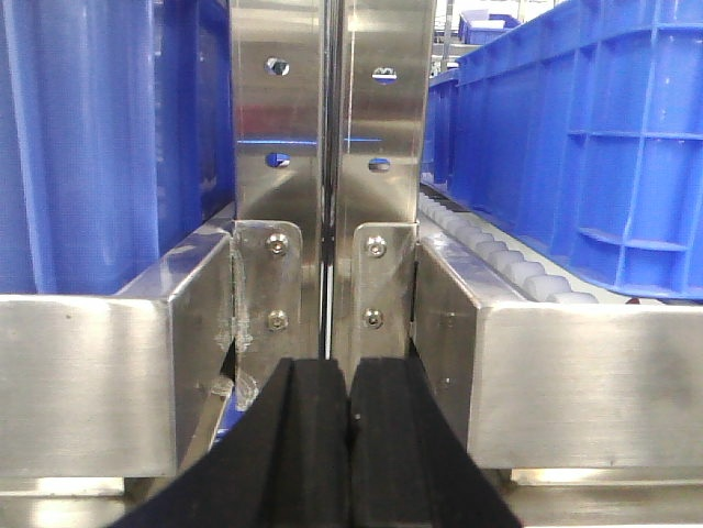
1. From where the camera stands, is the blue crate @ x=593, y=144 or the point at x=695, y=344 closer?
1) the point at x=695, y=344
2) the blue crate @ x=593, y=144
1)
2. If you measured straight from the blue crate @ x=593, y=144 to the point at x=411, y=100 with a ruler, what would you get?
1) 0.02 m
2) 0.11 m
3) 0.05 m
2)
3. What's the camera's distance to the point at x=519, y=381?
1) 0.20 m
2) 0.08 m
3) 0.13 m
4) 0.05 m
1)
4. Please report the distance between the lens and the point at x=299, y=18.
1) 0.47 m
2) 0.26 m
2)
5. depth check: the point at x=570, y=442 vs the point at x=494, y=172, which is farther
1) the point at x=494, y=172
2) the point at x=570, y=442
1)
6. Determine whether the point at x=673, y=365 or the point at x=411, y=100 is closer to the camera.
1) the point at x=673, y=365
2) the point at x=411, y=100
1)
7. Give me the direct distance from the point at x=570, y=442 to the point at x=519, y=381. Roughly is fine.
0.03 m
8. how far apart the point at x=695, y=344 and the point at x=494, y=172
1) 0.48 m
2) 0.30 m
3) 0.11 m
4) 0.18 m
2)
